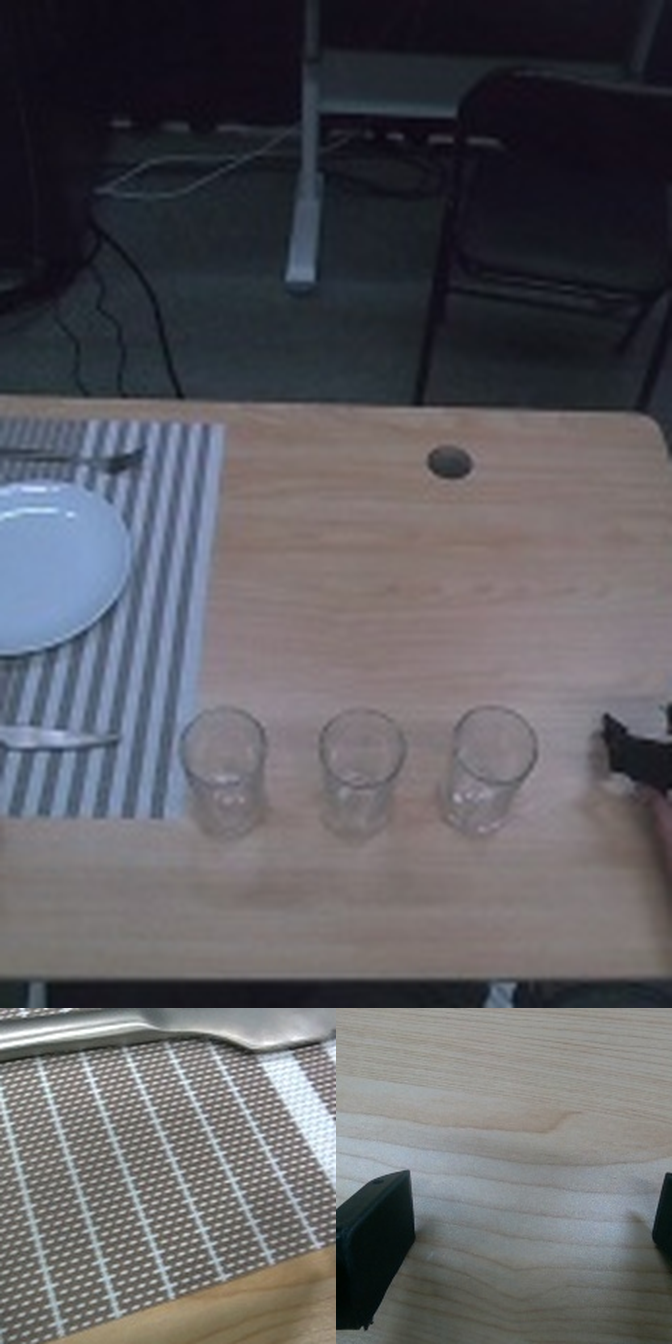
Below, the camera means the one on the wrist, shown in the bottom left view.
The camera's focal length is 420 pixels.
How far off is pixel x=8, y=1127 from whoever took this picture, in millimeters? 105
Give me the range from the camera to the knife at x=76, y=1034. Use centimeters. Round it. 12
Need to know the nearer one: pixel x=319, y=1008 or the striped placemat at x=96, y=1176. striped placemat at x=96, y=1176
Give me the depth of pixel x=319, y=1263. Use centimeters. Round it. 11
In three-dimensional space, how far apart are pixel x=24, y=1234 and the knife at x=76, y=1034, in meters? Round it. 0.06
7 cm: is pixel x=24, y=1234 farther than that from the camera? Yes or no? yes
